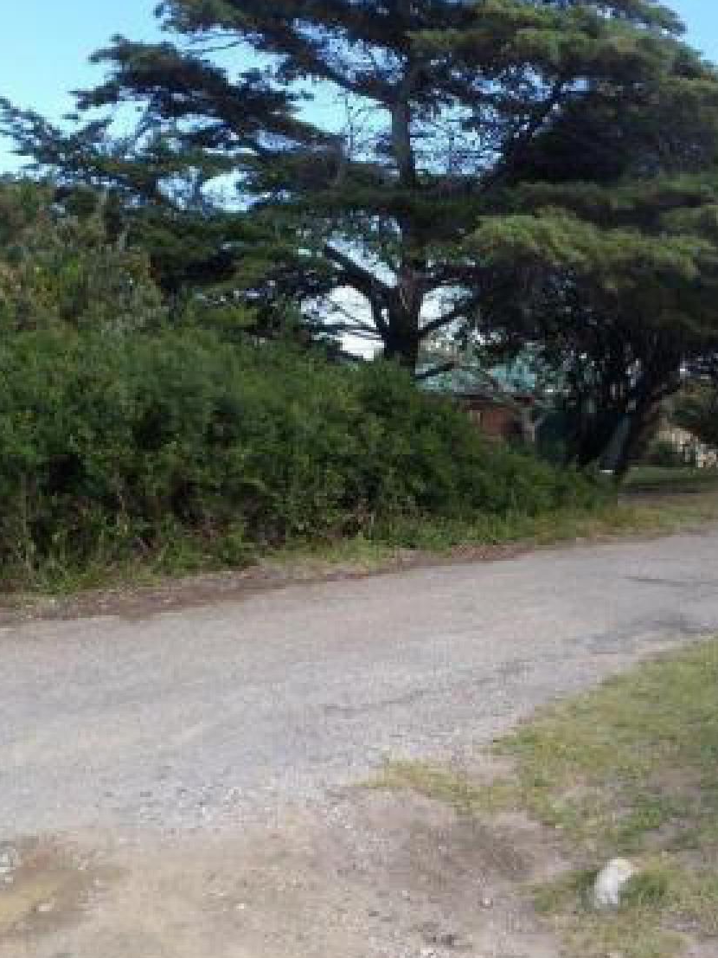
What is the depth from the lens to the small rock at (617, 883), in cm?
405.9
